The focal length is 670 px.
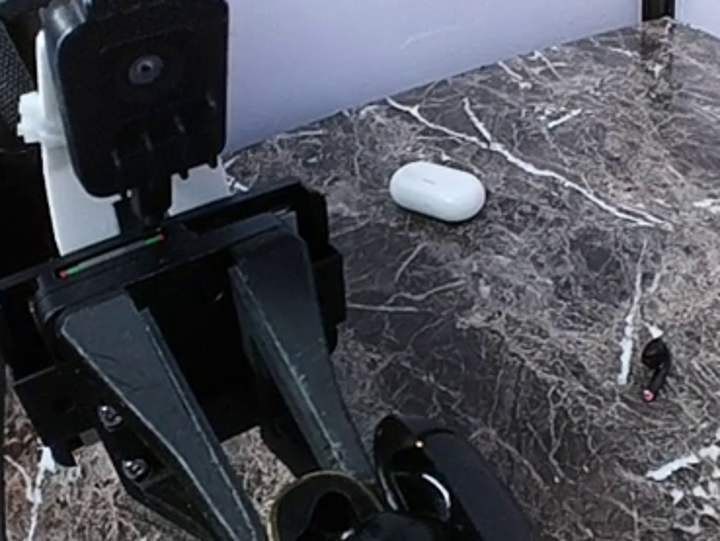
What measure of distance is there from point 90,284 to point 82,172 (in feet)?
0.113

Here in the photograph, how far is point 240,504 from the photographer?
126 millimetres

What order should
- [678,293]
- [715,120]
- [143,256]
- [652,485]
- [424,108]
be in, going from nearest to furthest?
[143,256] < [652,485] < [678,293] < [715,120] < [424,108]

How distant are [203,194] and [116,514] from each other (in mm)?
196

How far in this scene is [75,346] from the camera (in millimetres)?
144

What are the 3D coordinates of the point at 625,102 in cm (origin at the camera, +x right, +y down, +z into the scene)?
(22.0, -14.2, 51.8)

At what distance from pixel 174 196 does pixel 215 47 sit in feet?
0.218

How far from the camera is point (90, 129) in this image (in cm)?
12.8

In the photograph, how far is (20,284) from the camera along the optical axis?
162mm

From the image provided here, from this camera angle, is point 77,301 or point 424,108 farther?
point 424,108

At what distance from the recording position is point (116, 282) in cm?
15.8

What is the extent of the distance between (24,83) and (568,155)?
38.0cm

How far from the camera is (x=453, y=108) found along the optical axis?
552 millimetres

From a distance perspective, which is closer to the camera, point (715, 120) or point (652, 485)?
point (652, 485)

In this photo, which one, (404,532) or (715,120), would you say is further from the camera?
(715,120)

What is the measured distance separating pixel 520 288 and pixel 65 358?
0.274m

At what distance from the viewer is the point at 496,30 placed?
65.2 cm

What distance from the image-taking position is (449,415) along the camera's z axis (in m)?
0.315

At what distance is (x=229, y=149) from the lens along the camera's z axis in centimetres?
60.2

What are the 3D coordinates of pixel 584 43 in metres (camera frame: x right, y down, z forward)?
(0.223, -0.230, 0.622)

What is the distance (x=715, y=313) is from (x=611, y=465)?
117 millimetres

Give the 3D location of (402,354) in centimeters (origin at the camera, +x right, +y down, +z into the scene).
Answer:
(2.3, 4.4, 35.1)

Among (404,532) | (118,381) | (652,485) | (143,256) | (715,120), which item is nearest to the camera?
(404,532)
